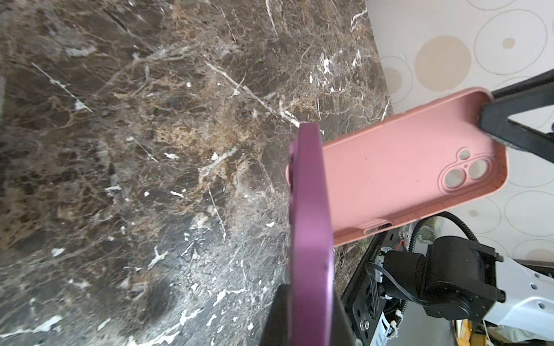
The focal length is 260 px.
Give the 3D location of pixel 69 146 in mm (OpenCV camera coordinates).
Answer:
(-119, -16, 167)

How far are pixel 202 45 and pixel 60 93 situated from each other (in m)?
0.107

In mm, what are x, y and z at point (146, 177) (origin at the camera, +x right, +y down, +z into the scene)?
(-89, 2, 194)

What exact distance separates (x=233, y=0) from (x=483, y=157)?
254mm

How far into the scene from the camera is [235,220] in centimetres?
24.3

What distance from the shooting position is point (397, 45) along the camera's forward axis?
53.2 cm

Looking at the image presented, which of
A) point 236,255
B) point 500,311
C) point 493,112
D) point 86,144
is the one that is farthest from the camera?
point 500,311

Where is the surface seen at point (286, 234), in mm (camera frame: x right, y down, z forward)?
(12, 59, 285)

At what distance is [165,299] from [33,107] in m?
0.135

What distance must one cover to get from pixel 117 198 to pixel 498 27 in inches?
23.97

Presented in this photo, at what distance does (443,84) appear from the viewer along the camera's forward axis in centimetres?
51.0

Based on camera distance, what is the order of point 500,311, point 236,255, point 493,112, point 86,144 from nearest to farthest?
1. point 493,112
2. point 86,144
3. point 236,255
4. point 500,311

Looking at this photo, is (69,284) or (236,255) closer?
(69,284)

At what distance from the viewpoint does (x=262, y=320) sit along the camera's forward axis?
0.257 metres

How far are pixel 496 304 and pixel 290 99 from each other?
0.316m

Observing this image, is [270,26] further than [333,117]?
No

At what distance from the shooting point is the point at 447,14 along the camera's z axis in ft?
1.490

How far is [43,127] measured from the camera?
159 millimetres

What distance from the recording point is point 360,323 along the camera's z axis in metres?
0.353

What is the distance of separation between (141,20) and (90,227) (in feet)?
0.447

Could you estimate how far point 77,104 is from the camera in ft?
0.556

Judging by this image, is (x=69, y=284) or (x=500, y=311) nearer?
(x=69, y=284)

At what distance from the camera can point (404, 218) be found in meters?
0.196
